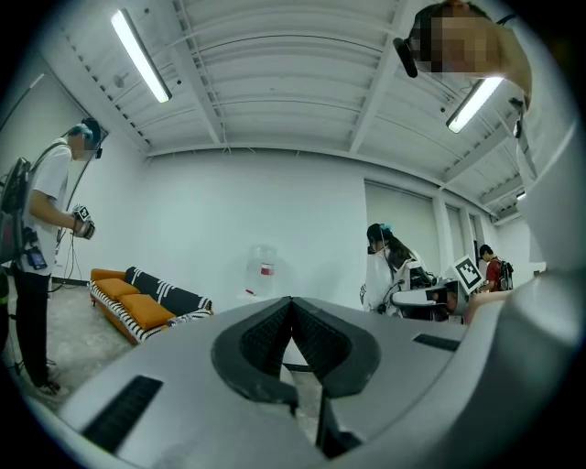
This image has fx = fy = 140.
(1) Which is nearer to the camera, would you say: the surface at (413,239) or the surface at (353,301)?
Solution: The nearer one is the surface at (353,301).
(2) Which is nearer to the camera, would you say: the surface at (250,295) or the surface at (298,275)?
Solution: The nearer one is the surface at (250,295).
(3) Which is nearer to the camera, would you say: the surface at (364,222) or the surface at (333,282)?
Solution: The nearer one is the surface at (333,282).
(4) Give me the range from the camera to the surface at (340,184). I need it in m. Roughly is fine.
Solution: It's 1.8 m away.
